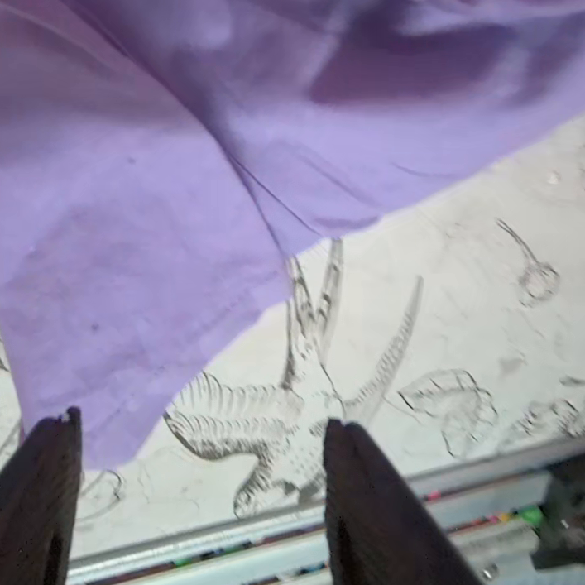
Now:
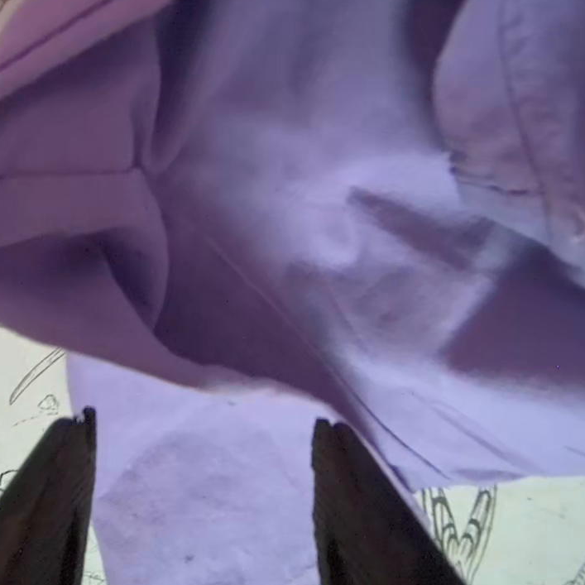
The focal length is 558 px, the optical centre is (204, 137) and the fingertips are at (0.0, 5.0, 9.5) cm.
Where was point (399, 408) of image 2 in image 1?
[271, 163]
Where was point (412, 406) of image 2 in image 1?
[282, 158]
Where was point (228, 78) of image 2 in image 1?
out of view
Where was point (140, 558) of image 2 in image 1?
[47, 335]
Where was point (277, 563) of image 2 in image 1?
[174, 332]
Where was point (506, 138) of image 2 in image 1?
out of view
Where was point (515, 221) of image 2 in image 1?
out of view
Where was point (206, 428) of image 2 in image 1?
[106, 197]
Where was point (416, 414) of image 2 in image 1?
[285, 165]
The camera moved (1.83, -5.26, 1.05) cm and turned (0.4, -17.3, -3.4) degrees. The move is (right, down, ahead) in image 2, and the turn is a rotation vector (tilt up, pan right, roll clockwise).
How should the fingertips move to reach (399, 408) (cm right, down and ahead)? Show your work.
In image 1: (271, 163)
Lens distortion: small
With the camera's turn undone = (271, 163) rotated by (-0.4, 17.3, 3.4) degrees = (452, 179)
Parallax in y = 179 − 408 = -229 px
Pixels from centre = 179 − 137 = 42 px
Depth = (focal length × move down − pixels from centre × move ahead) / parallax = (558 × (-5.26) − 42 × 1.05) / (-229) = (-2935.08 − 44.1) / (-229) = -2979.18 / (-229) = 13.0 cm
Right of the camera ≈ 4.6 cm
Down from the camera ≈ 5.9 cm
Offset = (right, down, depth) − fingertips = (4.6, 5.9, 13.0) − (0.0, 5.0, 9.5) = (4.6, 0.9, 3.5) cm
Between the fingers? no
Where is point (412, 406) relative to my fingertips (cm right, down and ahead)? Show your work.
In image 1: (282, 158)
Lens distortion: small
With the camera's turn undone = (282, 158) rotated by (-0.4, 17.3, 3.4) degrees = (465, 174)
Parallax in y = 174 − 406 = -232 px
Pixels from centre = 174 − 137 = 37 px
Depth = (focal length × move down − pixels from centre × move ahead) / parallax = (558 × (-5.26) − 37 × 1.05) / (-232) = (-2935.08 − 38.85) / (-232) = -2973.93 / (-232) = 12.8 cm
Right of the camera ≈ 4.8 cm
Down from the camera ≈ 5.8 cm
Offset = (right, down, depth) − fingertips = (4.8, 5.8, 12.8) − (0.0, 5.0, 9.5) = (4.8, 0.8, 3.3) cm
Between the fingers? no
